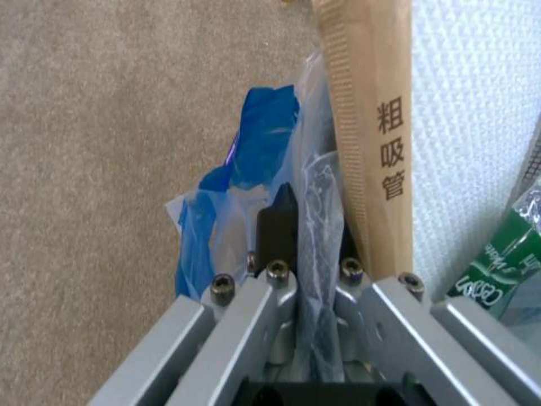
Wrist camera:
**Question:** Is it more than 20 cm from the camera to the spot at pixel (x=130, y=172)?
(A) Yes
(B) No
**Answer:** (A)

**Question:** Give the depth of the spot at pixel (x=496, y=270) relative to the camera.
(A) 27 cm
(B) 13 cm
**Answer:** (B)

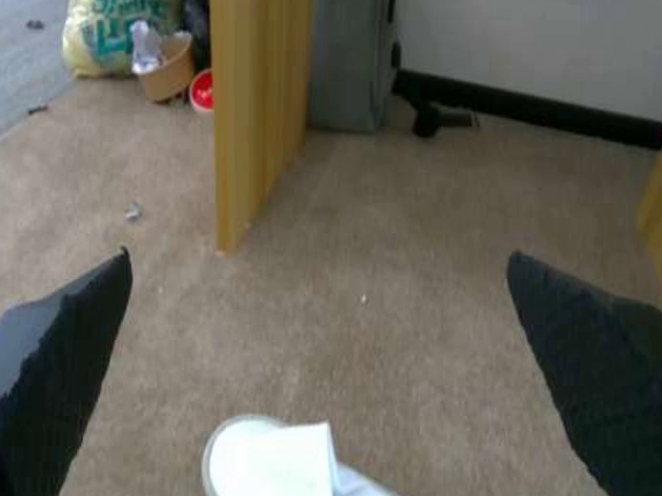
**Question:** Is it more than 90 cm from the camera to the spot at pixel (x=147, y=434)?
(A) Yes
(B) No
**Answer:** (B)

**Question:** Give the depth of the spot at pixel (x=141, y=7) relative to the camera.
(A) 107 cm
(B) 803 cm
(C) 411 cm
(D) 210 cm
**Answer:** (A)

